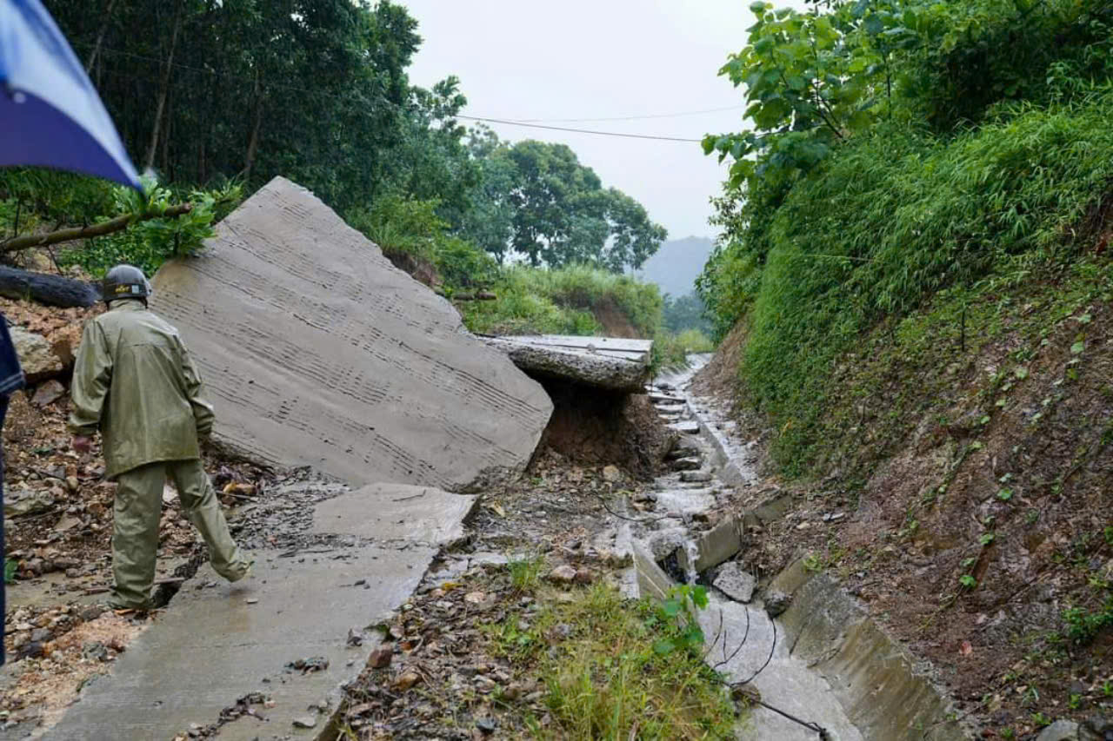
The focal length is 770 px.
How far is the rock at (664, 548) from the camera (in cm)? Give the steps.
Edge pixels: (647, 545), (685, 545)
Physical size: about 24.5 cm
Size in the image = 685 - 647 = 38 px
Distance from the camera = focal length * physical size / size in the image = 770 * 24.5 / 38 = 496.4 cm
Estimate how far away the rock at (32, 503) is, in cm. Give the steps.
Edge pixels: (5, 505), (54, 498)
Physical size: about 27.3 cm
Size in the image = sqrt((54 - 5)^2 + (505 - 498)^2) = 49 px
Distance from the camera = focal length * physical size / size in the image = 770 * 27.3 / 49 = 429.0 cm
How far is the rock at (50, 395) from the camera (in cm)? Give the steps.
Edge pixels: (32, 403), (61, 383)
Physical size: about 23.4 cm
Size in the image = sqrt((61 - 32)^2 + (403 - 383)^2) = 35 px
Distance from the camera = focal length * physical size / size in the image = 770 * 23.4 / 35 = 514.8 cm
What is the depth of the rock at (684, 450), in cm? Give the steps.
Edge pixels: (665, 458), (699, 453)
Physical size: about 33.5 cm
Size in the image = sqrt((699 - 665)^2 + (458 - 453)^2) = 34 px
Distance from the camera = focal length * physical size / size in the image = 770 * 33.5 / 34 = 758.7 cm
